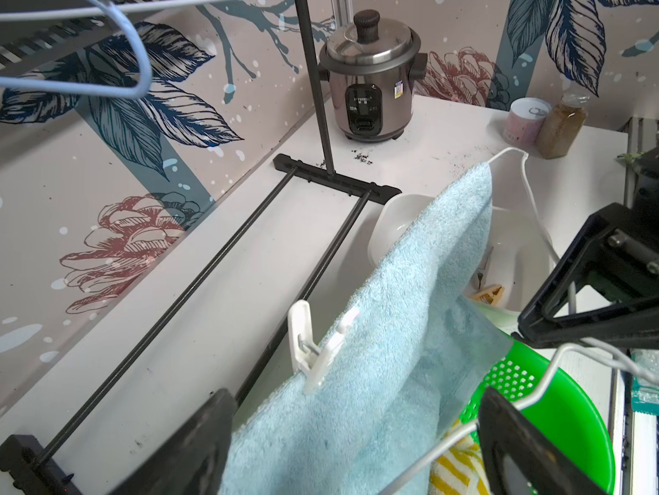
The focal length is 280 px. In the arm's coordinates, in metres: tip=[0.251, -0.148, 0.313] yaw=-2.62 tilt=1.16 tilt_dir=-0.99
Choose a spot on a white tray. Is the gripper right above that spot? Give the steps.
White tray: at (390, 212)
Where the gripper would land: (382, 446)
Offset right in the image ≈ 0.028 m
Offset up in the image ≈ 0.312 m
Image right, in the arm's axes = (cos(yaw), sin(yaw)) = (cos(-2.62), sin(-2.62)) = (-0.867, -0.498)
Image up, in the arm's axes = (-sin(yaw), cos(yaw)) = (0.498, -0.867)
Move = offset right × image right + offset up × image up = 0.028 × (-0.867, -0.498) + 0.312 × (0.498, -0.867) = (0.131, -0.284) m
Goal = tip + move = (0.251, -0.148) + (0.131, -0.284) = (0.382, -0.432) m
Distance to move = √(0.131² + (-0.284)²) = 0.313 m
Lined up (within 0.02 m)? 0.313 ≥ 0.02, so no
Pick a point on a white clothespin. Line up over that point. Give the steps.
White clothespin: at (319, 354)
Where the gripper would land: (382, 446)
Offset right in the image ≈ -0.028 m
Offset up in the image ≈ 0.035 m
Image right, in the arm's axes = (cos(yaw), sin(yaw)) = (cos(-2.62), sin(-2.62)) = (-0.867, -0.498)
Image up, in the arm's axes = (-sin(yaw), cos(yaw)) = (0.498, -0.867)
Move = offset right × image right + offset up × image up = -0.028 × (-0.867, -0.498) + 0.035 × (0.498, -0.867) = (0.042, -0.016) m
Goal = tip + move = (0.251, -0.148) + (0.042, -0.016) = (0.293, -0.164) m
Distance to move = √(0.042² + (-0.016)²) = 0.045 m
Lined up before moving (within 0.02 m)? 0.045 ≥ 0.02, so no
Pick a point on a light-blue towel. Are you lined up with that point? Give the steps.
Light-blue towel: at (388, 340)
Where the gripper would land: (382, 446)
Offset right in the image ≈ 0.012 m
Offset up in the image ≈ 0.054 m
Image right, in the arm's axes = (cos(yaw), sin(yaw)) = (cos(-2.62), sin(-2.62)) = (-0.867, -0.498)
Image up, in the arm's axes = (-sin(yaw), cos(yaw)) = (0.498, -0.867)
Move = offset right × image right + offset up × image up = 0.012 × (-0.867, -0.498) + 0.054 × (0.498, -0.867) = (0.016, -0.053) m
Goal = tip + move = (0.251, -0.148) + (0.016, -0.053) = (0.267, -0.201) m
Distance to move = √(0.016² + (-0.053)²) = 0.055 m
Lined up (within 0.02 m)? 0.055 ≥ 0.02, so no
